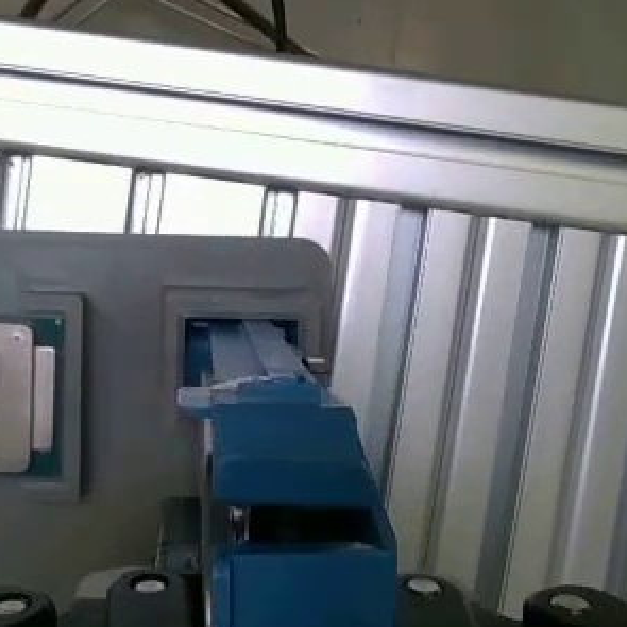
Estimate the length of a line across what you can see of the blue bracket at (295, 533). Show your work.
Real span ~ 2.3 cm
Edge pixels: (217, 543), (388, 522)
Span in pixels = sqrt((388 - 217)**2 + (543 - 522)**2) = 172 px
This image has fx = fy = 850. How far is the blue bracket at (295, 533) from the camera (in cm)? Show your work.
Distance = focal length * real span / span in pixels = 850 * 2.3 / 172 = 11.4 cm
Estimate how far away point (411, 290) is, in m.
0.257
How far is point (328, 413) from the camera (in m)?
0.136
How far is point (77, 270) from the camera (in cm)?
24.5
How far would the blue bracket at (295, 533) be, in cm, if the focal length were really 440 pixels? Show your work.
Distance = focal length * real span / span in pixels = 440 * 2.3 / 172 = 5.9 cm
